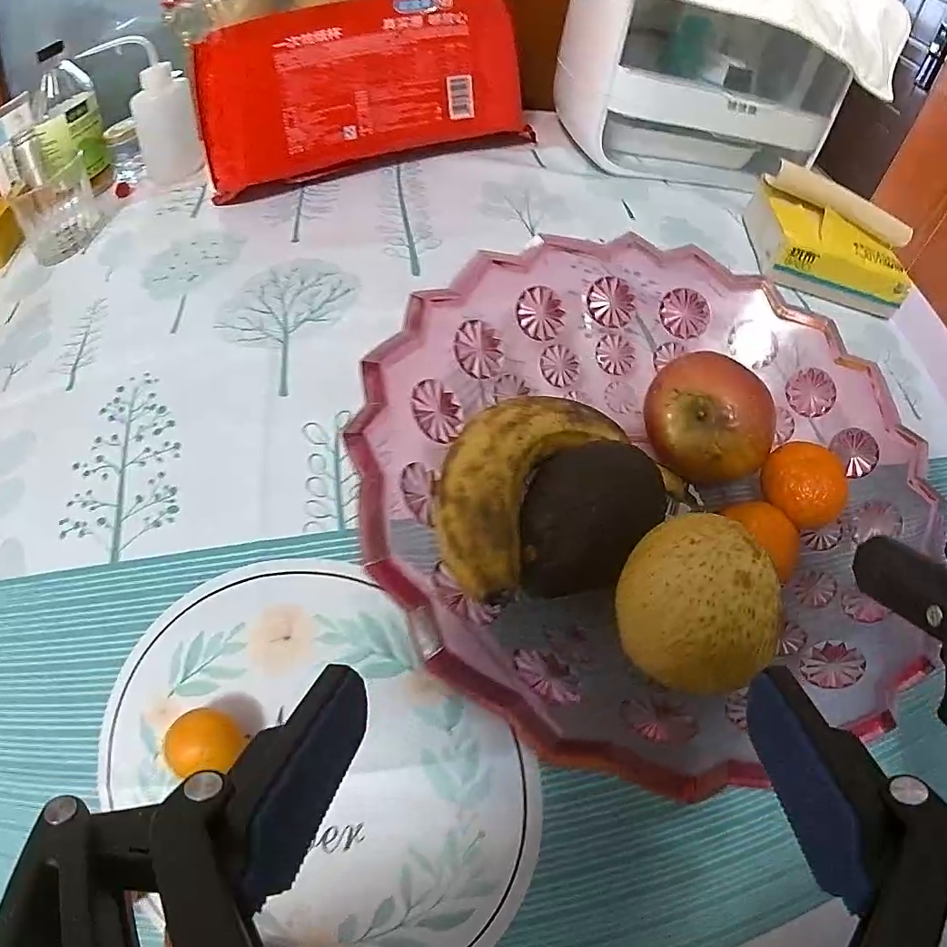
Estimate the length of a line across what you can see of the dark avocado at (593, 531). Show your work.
Real size ~ 5.9 cm
Edges: (592, 442), (595, 588)
Size in pixels = sqrt((595 - 592)**2 + (588 - 442)**2) = 146 px
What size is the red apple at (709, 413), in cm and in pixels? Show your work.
Real size ~ 6.3 cm
Edges: (692, 353), (728, 480)
Size in pixels = sqrt((728 - 692)**2 + (480 - 353)**2) = 132 px
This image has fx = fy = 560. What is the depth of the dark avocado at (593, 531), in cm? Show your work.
Distance = focal length * real size / size in pixels = 560 * 5.9 / 146 = 22.6 cm
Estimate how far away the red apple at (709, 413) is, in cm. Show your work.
Distance = focal length * real size / size in pixels = 560 * 6.3 / 132 = 26.7 cm
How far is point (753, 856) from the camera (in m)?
0.210
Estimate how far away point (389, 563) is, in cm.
17.4
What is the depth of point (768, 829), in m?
0.217
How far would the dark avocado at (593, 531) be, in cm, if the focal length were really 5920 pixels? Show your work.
Distance = focal length * real size / size in pixels = 5920 * 5.9 / 146 = 239.2 cm
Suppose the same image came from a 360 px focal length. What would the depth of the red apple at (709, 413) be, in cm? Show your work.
Distance = focal length * real size / size in pixels = 360 * 6.3 / 132 = 17.2 cm
